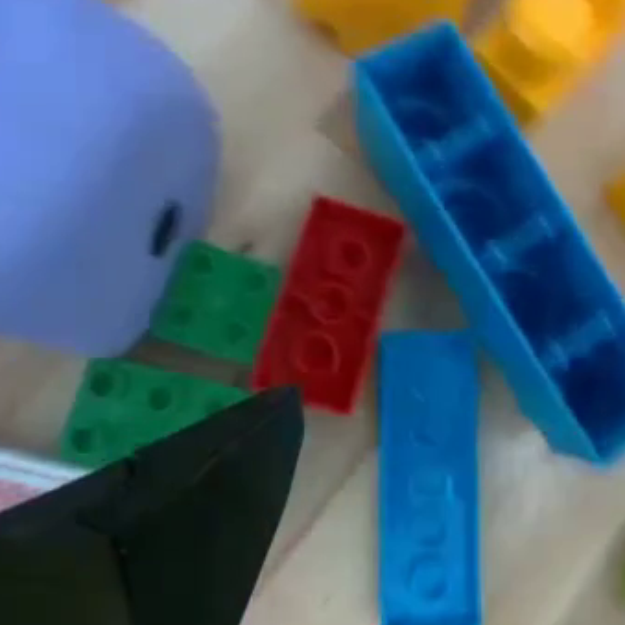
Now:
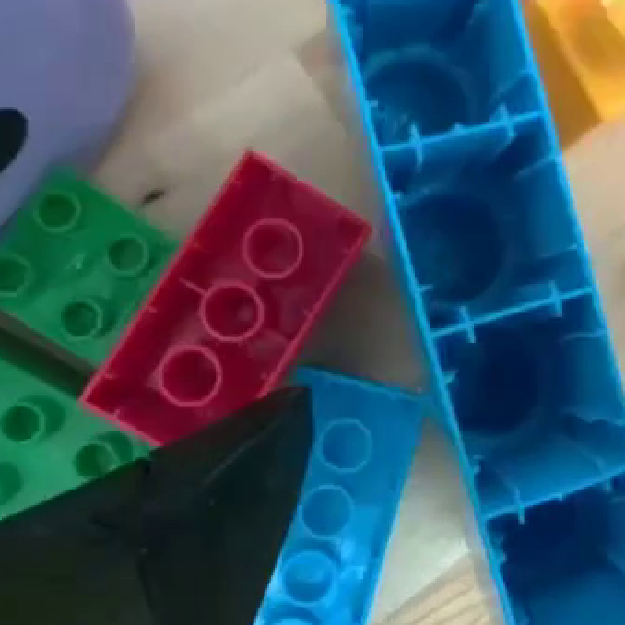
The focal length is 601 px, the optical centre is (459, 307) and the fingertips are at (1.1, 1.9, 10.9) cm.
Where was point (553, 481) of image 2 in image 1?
[579, 337]
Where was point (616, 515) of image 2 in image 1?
[624, 347]
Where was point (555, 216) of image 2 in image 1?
[531, 179]
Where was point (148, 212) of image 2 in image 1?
[249, 257]
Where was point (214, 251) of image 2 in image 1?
[311, 267]
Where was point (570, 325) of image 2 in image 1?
[561, 240]
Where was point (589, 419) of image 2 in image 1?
[591, 295]
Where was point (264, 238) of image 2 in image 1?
[341, 250]
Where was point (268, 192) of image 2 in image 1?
[335, 219]
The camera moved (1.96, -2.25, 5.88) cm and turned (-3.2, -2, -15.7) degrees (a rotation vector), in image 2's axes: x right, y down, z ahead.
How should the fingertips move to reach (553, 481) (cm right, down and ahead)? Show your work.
In image 1: (579, 337)
Lens distortion: small
Without the rotation = (579, 337) rotated by (3.2, 2, 15.7) degrees = (592, 338)
Disparity in y = 338 − 481 = -143 px
Pixels from centre = 338 − 307 = 31 px
Depth = (focal length × move down − pixels from centre × move ahead) ÷ disparity = (601 × (-2.25) − 31 × 5.88) ÷ (-143) = (-1352.25 − 182.28) ÷ (-143) = -1534.53 ÷ (-143) = 10.7 cm
Right of the camera = (x − centre x) × depth ÷ focal length = (553 − 459) × 10.7 ÷ 601 = 1.7 cm
Down from the camera = (y − centre y) × depth ÷ focal length = (481 − 307) × 10.7 ÷ 601 = 3.1 cm
Offset = (right, down, depth) − fingertips = (1.7, 3.1, 10.7) − (1.1, 1.9, 10.9) = (0.6, 1.2, -0.2) cm
Is that point where the fingertips would close? maybe
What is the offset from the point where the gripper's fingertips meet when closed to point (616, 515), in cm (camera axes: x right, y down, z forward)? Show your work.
In image 1: (624, 347)
Lens distortion: small
Without the rotation = (624, 347) rotated by (3.2, 2, 15.7) degrees = (633, 360)
Disparity in y = 360 − 515 = -155 px
Pixels from centre = 360 − 307 = 53 px
Depth = (focal length × move down − pixels from centre × move ahead) ÷ disparity = (601 × (-2.25) − 53 × 5.88) ÷ (-155) = (-1352.25 − 311.64) ÷ (-155) = -1663.89 ÷ (-155) = 10.7 cm
Right of the camera = (x − centre x) × depth ÷ focal length = (616 − 459) × 10.7 ÷ 601 = 2.8 cm
Down from the camera = (y − centre y) × depth ÷ focal length = (515 − 307) × 10.7 ÷ 601 = 3.7 cm
Offset = (right, down, depth) − fingertips = (2.8, 3.7, 10.7) − (1.1, 1.9, 10.9) = (1.7, 1.8, -0.2) cm
Is that point where the fingertips would close? maybe
